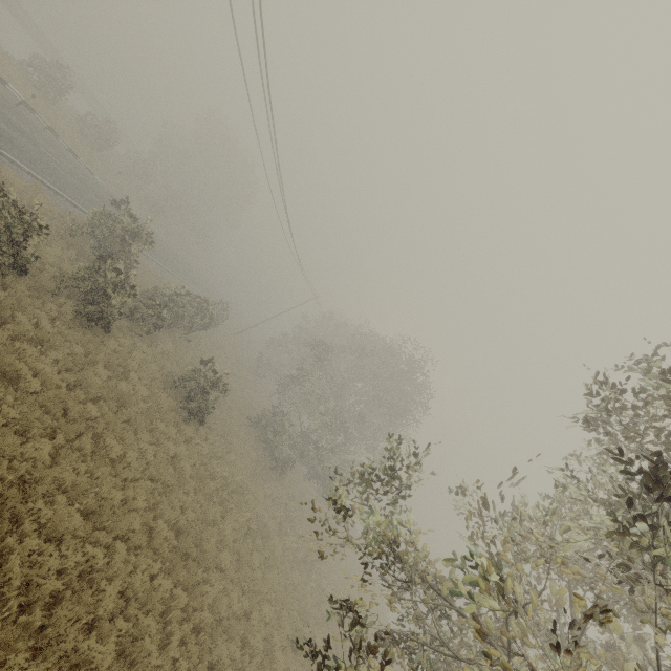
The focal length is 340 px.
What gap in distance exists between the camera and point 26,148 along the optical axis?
707 inches

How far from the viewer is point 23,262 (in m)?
10.7

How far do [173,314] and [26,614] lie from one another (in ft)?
59.2

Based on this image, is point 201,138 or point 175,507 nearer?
point 175,507

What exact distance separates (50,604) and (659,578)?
33.5 feet

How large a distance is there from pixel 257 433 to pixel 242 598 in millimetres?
13721

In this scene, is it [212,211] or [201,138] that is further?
[212,211]

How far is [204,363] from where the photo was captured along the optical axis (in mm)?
17234

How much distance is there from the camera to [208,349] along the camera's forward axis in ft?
90.3

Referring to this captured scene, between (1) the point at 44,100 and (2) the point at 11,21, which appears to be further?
(2) the point at 11,21

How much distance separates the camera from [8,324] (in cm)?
970

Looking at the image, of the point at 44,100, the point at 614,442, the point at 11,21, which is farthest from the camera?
the point at 11,21

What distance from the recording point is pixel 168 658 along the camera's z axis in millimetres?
8117

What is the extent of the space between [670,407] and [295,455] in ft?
76.5

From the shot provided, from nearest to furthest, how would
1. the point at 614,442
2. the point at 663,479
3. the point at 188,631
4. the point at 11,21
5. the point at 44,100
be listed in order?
the point at 663,479 → the point at 614,442 → the point at 188,631 → the point at 44,100 → the point at 11,21

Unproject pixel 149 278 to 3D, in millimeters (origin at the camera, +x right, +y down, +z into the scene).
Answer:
(-13581, -4170, 24484)

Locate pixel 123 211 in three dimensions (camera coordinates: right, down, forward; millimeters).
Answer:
(-10857, -6353, 17156)

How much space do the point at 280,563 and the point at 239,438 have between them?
7.78 metres
